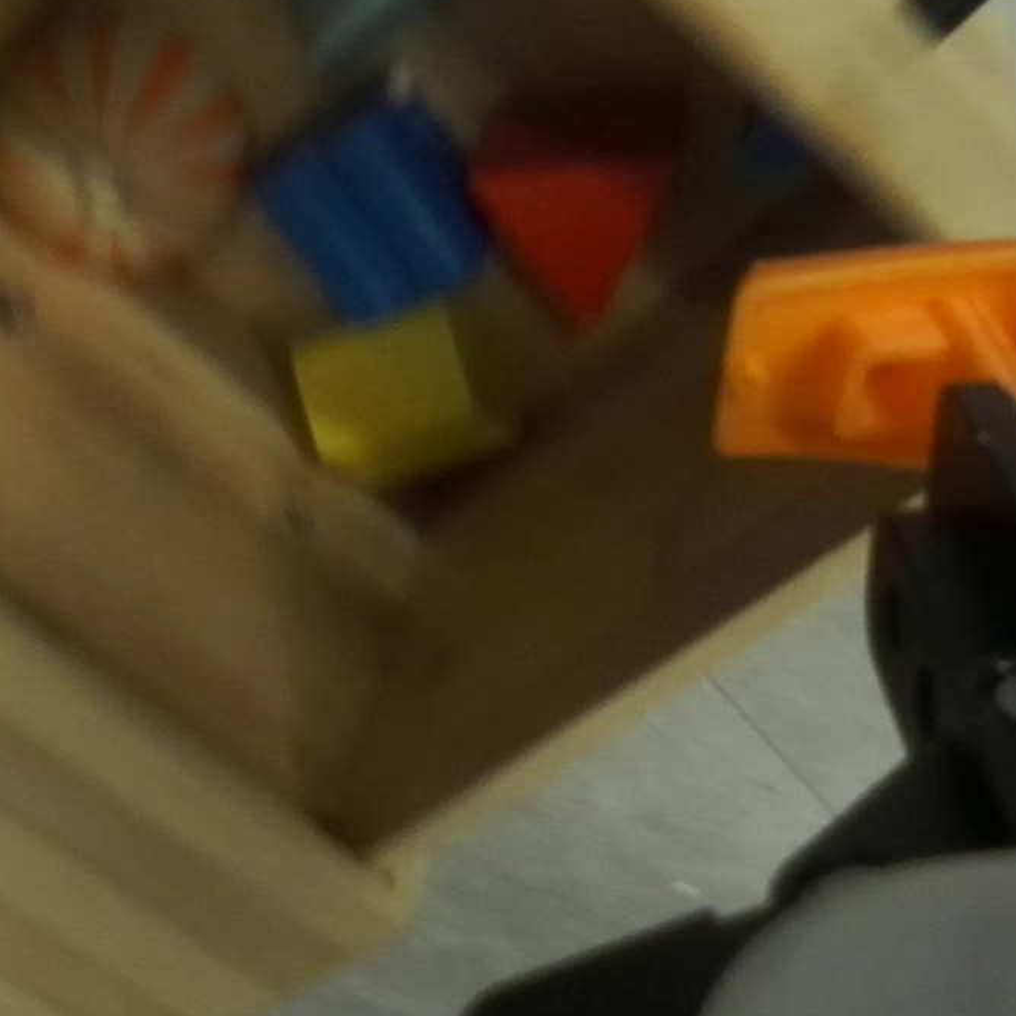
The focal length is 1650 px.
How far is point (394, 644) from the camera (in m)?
0.36
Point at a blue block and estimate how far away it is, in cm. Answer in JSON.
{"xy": [374, 211], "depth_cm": 34.1}
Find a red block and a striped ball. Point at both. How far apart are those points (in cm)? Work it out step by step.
Red block: pixel (576, 198), depth ≈ 32.4 cm
Striped ball: pixel (112, 147), depth ≈ 34.4 cm
Difference across the image ≈ 9.8 cm
Depth difference = 34.4 − 32.4 = 2.0 cm
Distance = √(difference across the image² + depth difference²) = √(9.8² + 2.0²) = 10.0 cm
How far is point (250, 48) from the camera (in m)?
0.36
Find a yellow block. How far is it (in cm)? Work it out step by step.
Pixel: (397, 400)
Edge pixels: (310, 432), (473, 367)
Size in pixels = √((473 − 310)² + (432 − 367)²) = 175 px
Actual size ≈ 4.0 cm
Distance from the camera = focal length × actual size ÷ size in pixels = 1650 × 4.0 ÷ 175 = 37.7 cm
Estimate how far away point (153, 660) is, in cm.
29.8
